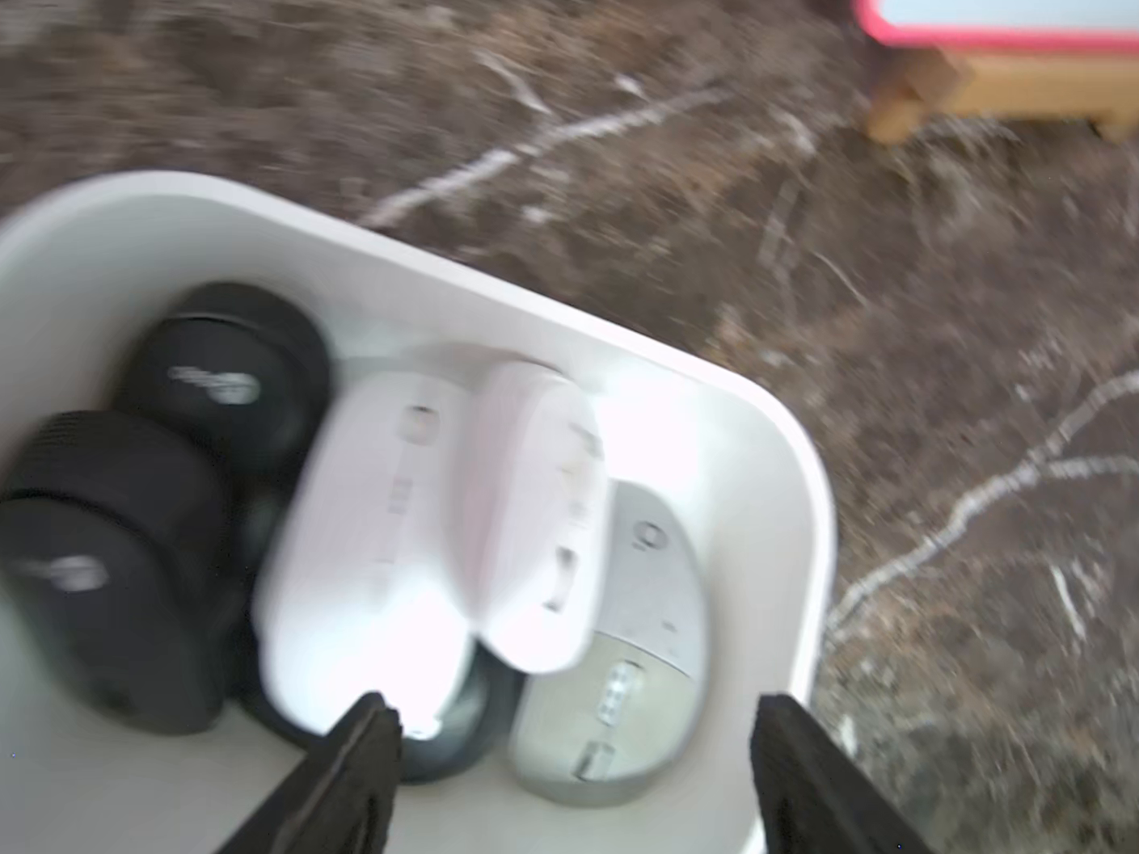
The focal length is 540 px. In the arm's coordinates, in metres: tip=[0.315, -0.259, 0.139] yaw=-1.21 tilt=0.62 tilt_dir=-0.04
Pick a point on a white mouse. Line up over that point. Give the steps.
White mouse: at (532, 525)
Where the gripper would land: (519, 624)
Offset right in the picture ~ 0.004 m
Offset up in the picture ~ 0.026 m
Picture right, in the arm's axes = (cos(yaw), sin(yaw)) = (cos(-1.21), sin(-1.21)) = (0.353, -0.936)
Picture up, in the arm's axes = (-sin(yaw), cos(yaw)) = (0.936, 0.353)
Move = offset right * picture right + offset up * picture up = 0.004 * (0.353, -0.936) + 0.026 * (0.936, 0.353) = (0.026, 0.005) m
Target = tip + move = (0.315, -0.259) + (0.026, 0.005) = (0.341, -0.254) m
Distance to move = sqrt(0.026**2 + 0.005**2) = 0.026 m
Lined up already (within 0.02 m)? 0.026 >= 0.02, so no
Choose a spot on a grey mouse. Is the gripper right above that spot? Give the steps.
Grey mouse: at (607, 717)
Where the gripper would land: (519, 624)
Offset right in the picture ~ 0.038 m
Offset up in the picture ~ -0.042 m
Picture right, in the arm's axes = (cos(yaw), sin(yaw)) = (cos(-1.21), sin(-1.21)) = (0.353, -0.936)
Picture up, in the arm's axes = (-sin(yaw), cos(yaw)) = (0.936, 0.353)
Move = offset right * picture right + offset up * picture up = 0.038 * (0.353, -0.936) + (-0.042) * (0.936, 0.353) = (-0.026, -0.050) m
Target = tip + move = (0.315, -0.259) + (-0.026, -0.050) = (0.289, -0.309) m
Distance to move = sqrt((-0.026)**2 + (-0.050)**2) = 0.056 m
Lined up (within 0.02 m)? 0.056 >= 0.02, so no
